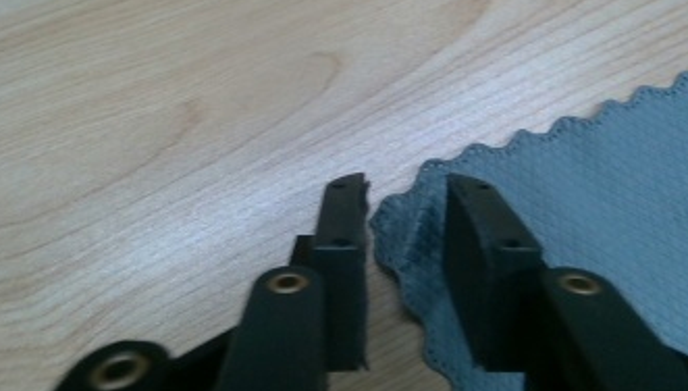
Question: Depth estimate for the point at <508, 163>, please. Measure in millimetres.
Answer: approximately 118 mm

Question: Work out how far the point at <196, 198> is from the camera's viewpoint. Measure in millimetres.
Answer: approximately 118 mm

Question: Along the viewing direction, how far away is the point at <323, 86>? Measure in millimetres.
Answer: approximately 128 mm

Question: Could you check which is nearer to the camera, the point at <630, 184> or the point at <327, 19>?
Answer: the point at <630, 184>

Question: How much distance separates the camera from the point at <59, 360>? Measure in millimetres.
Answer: approximately 106 mm

